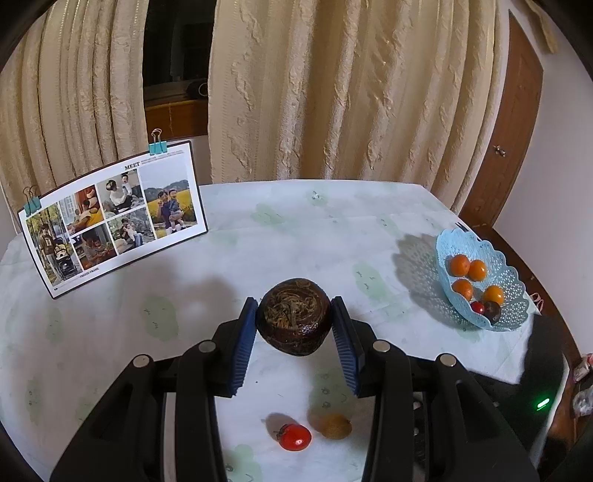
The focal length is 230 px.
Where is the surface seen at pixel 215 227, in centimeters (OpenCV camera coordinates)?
(-12.5, -2.8, 34.9)

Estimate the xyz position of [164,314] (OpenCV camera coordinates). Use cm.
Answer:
(-14.9, 8.1, 22.4)

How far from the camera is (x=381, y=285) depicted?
297mm

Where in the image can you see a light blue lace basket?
(445,252)

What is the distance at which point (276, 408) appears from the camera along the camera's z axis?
0.170 meters

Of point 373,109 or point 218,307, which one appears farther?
point 373,109

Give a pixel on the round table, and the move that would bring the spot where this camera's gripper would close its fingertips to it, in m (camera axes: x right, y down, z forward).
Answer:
[297, 223], offset (0.005, -0.071, 0.248)

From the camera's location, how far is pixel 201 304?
243mm

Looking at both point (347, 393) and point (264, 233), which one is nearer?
point (347, 393)

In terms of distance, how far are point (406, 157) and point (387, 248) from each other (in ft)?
1.942

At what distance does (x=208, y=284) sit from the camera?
266 millimetres

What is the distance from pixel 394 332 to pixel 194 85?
0.725 m

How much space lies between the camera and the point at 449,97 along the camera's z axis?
58.2cm

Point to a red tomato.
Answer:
[295, 438]

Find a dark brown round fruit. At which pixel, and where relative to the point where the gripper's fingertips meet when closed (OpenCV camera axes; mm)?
(295, 326), offset (1, 4, -28)

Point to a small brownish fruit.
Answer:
[335,426]

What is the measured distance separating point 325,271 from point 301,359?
12.9 centimetres

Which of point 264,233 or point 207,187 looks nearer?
point 264,233

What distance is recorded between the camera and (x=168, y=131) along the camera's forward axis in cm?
52.3

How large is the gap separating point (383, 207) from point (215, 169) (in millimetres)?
443

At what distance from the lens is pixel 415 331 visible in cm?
24.2

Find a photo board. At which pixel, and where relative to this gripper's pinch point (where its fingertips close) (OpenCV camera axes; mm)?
(111, 219), offset (-245, -69, 103)

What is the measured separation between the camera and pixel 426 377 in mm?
61
